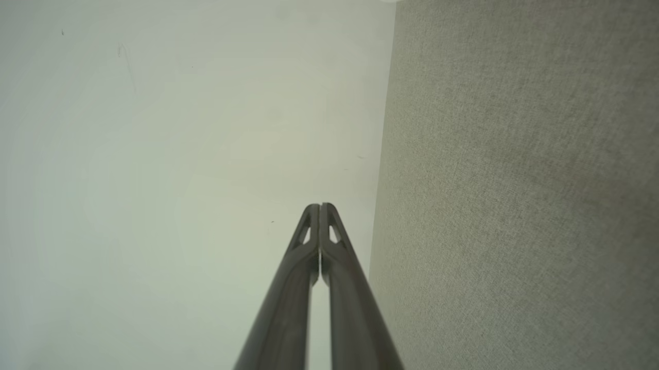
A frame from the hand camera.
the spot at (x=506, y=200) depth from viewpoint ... 16 cm.
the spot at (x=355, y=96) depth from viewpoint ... 57 cm.
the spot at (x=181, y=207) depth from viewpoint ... 66 cm.
